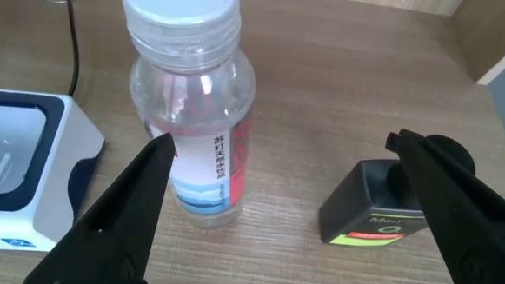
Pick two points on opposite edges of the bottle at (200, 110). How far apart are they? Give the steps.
Actual span ≈ 4.7 cm
Endpoints: (139, 115), (250, 106)
Span in pixels = √((250 − 139)² + (115 − 106)²) = 111 px
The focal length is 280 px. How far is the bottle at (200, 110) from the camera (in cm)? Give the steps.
Distance = focal length × actual span / span in pixels = 280 × 4.7 / 111 = 11.9 cm
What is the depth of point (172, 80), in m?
0.099
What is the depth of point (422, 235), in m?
0.268
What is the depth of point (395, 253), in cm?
25.8
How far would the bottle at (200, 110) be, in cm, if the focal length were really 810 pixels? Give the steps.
Distance = focal length × actual span / span in pixels = 810 × 4.7 / 111 = 34.3 cm
